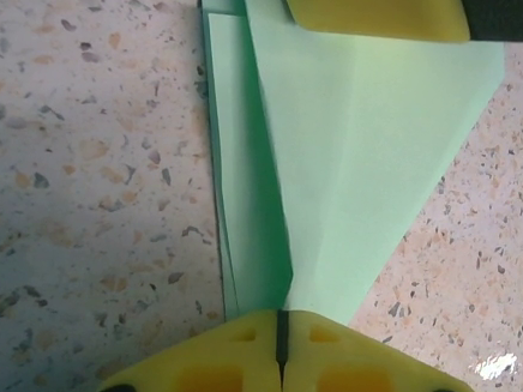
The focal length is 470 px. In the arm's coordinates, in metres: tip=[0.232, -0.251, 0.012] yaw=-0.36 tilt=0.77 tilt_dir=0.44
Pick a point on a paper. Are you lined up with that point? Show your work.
Paper: at (373, 142)
Going straight down, the gripper lands at: (271, 330)
Error right in the picture ≈ 0.028 m
Error up in the picture ≈ 0.040 m
Picture right, in the arm's axes = (cos(yaw), sin(yaw)) = (cos(-0.36), sin(-0.36)) = (0.936, -0.352)
Picture up, in the arm's axes = (-sin(yaw), cos(yaw)) = (0.352, 0.936)
Move = error right × picture right + error up × picture up = 0.028 × (0.936, -0.352) + 0.040 × (0.352, 0.936) = (0.040, 0.028) m
New position = tip + move = (0.232, -0.251) + (0.040, 0.028) = (0.272, -0.223) m
Length of the move = √(0.040² + 0.028²) = 0.049 m
Lined up (within 0.02 m)? 0.049 ≥ 0.02, so no
